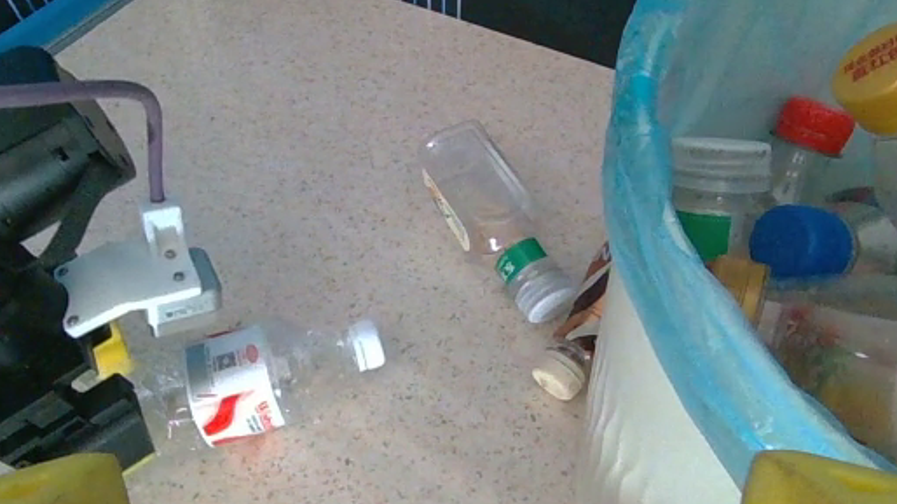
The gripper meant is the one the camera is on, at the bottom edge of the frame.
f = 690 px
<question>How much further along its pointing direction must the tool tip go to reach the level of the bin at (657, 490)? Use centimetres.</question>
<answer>About 10.4 centimetres.</answer>
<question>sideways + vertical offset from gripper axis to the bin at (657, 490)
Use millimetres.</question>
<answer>79 millimetres right, 112 millimetres down.</answer>
